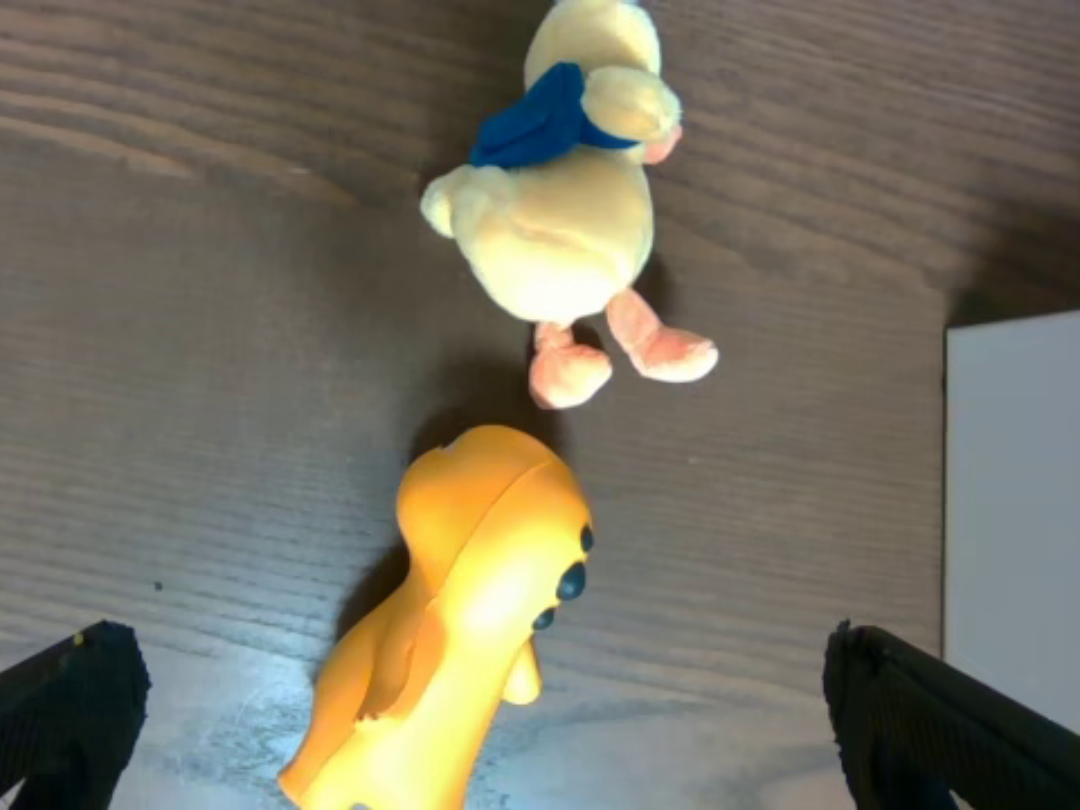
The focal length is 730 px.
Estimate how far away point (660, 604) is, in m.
0.298
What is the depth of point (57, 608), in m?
0.271
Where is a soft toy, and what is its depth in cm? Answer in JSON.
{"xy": [545, 203], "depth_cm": 23.1}
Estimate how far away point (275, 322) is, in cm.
28.1
